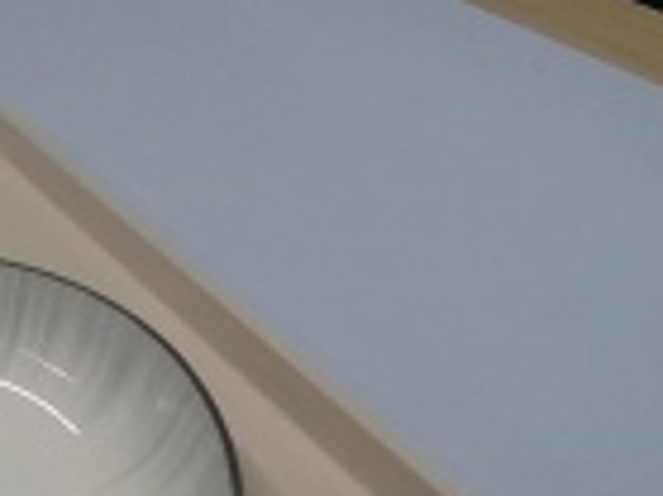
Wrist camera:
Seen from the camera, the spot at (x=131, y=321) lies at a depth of 0.247 m.
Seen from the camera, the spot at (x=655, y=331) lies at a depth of 0.312 m.
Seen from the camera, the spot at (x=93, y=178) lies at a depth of 0.359 m.
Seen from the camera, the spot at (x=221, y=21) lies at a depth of 0.467 m.
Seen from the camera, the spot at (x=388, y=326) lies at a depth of 0.306 m.
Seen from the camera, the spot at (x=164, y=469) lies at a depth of 0.240 m.
